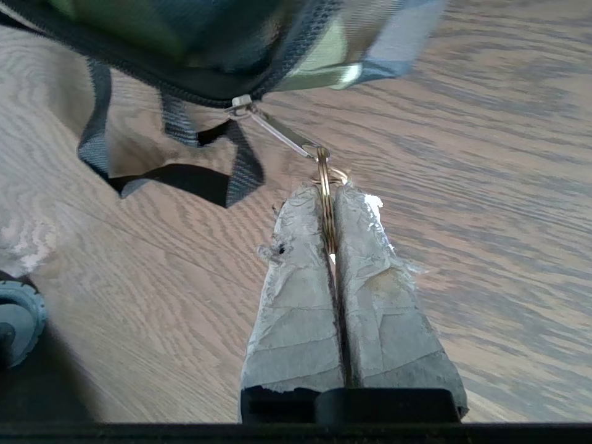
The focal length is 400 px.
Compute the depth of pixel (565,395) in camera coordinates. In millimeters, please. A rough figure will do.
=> 251mm
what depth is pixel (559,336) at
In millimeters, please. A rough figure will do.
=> 243mm
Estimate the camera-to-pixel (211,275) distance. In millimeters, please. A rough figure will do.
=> 370mm
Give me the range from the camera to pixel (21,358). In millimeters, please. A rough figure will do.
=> 518mm
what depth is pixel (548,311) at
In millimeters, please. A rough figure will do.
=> 242mm
